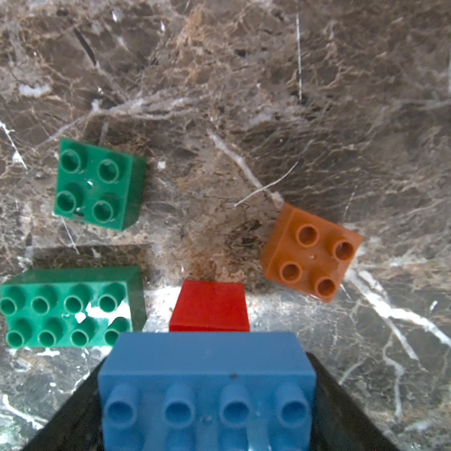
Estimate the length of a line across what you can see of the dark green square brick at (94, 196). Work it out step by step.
True span ≈ 3.2 cm
Edges: (88, 223), (106, 149)
Apparent span = sqrt((106 - 88)^2 + (223 - 149)^2) = 76 px
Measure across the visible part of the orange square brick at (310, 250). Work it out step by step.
True span ≈ 3.2 cm
Edges: (293, 290), (324, 219)
Apparent span = sqrt((324 - 293)^2 + (290 - 219)^2) = 77 px
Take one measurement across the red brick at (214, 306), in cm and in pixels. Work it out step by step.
True span ≈ 3.2 cm
Edges: (175, 306), (246, 306)
Apparent span = 246 - 175 = 71 px
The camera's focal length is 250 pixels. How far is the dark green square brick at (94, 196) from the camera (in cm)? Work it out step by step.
Distance = focal length * true span / apparent span = 250 * 3.2 / 76 = 10.5 cm
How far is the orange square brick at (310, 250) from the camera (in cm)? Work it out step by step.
Distance = focal length * true span / apparent span = 250 * 3.2 / 77 = 10.4 cm
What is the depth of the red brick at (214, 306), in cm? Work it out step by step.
Distance = focal length * true span / apparent span = 250 * 3.2 / 71 = 11.3 cm
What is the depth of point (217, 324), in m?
0.102
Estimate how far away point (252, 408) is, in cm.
6.9
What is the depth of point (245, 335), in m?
0.091
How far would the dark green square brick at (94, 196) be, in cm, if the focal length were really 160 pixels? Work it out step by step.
Distance = focal length * true span / apparent span = 160 * 3.2 / 76 = 6.7 cm
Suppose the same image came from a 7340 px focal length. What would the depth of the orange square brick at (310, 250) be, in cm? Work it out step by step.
Distance = focal length * true span / apparent span = 7340 * 3.2 / 77 = 305.0 cm
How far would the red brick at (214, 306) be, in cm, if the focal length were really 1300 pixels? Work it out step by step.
Distance = focal length * true span / apparent span = 1300 * 3.2 / 71 = 58.6 cm
